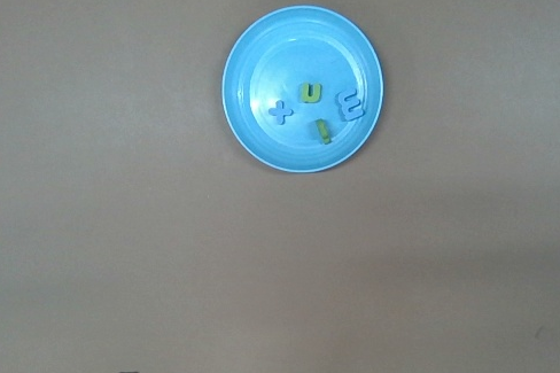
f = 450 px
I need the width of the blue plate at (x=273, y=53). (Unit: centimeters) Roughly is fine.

about 20 cm

